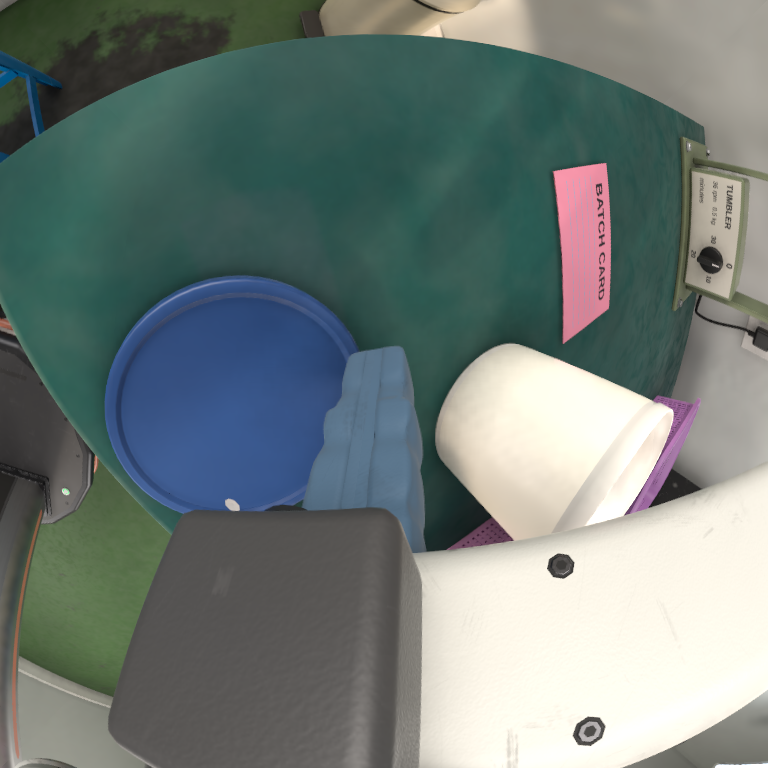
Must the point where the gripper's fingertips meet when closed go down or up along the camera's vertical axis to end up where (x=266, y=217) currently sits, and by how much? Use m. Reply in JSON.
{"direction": "up", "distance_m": 0.056}

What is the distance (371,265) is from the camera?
0.464ft

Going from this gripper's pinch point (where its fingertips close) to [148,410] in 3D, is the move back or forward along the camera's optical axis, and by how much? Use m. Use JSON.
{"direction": "back", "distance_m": 0.025}

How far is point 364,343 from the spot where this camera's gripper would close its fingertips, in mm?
26

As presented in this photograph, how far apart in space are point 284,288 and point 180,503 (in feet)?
0.350

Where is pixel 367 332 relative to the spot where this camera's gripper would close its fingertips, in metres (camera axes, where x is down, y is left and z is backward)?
(-0.018, 0.008, -0.018)

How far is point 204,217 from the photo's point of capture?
0.330ft

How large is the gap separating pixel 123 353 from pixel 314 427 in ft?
0.288

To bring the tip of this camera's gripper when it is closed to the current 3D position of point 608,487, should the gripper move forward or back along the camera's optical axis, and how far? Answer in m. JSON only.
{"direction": "back", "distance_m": 0.027}

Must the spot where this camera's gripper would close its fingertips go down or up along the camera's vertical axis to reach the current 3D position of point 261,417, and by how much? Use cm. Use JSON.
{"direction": "down", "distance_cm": 1.9}

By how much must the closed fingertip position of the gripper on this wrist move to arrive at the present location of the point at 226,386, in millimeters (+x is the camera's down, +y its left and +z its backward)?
(6, 61, 12)

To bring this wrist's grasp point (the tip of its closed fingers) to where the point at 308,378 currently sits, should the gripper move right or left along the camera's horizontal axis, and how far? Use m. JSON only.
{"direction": "left", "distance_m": 0.032}

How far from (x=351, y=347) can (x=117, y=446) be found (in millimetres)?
107

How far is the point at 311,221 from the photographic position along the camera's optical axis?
0.121 metres

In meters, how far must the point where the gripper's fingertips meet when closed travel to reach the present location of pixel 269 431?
0.056

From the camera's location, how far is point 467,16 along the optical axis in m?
0.502

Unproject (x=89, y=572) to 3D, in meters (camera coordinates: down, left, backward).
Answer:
(0.718, 1.121, -0.833)

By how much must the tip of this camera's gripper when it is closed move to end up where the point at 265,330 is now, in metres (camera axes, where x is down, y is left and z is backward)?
(-0.015, 0.045, 0.013)

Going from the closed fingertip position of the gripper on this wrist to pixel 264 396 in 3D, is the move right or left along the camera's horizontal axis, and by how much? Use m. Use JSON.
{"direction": "left", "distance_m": 0.049}

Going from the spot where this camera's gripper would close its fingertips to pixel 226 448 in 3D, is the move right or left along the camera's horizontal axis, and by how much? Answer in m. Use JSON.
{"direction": "left", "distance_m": 0.068}
